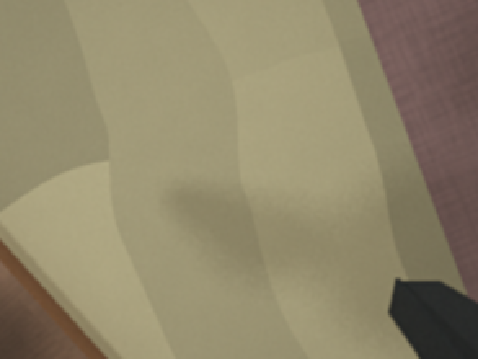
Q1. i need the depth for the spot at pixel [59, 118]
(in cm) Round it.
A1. 16 cm

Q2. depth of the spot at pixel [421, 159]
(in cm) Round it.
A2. 18 cm

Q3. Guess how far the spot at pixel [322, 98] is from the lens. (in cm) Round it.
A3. 17 cm

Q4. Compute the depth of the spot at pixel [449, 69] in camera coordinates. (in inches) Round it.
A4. 7 in

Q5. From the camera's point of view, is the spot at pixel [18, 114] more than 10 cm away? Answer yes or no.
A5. yes

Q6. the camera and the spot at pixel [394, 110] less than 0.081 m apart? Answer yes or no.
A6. no

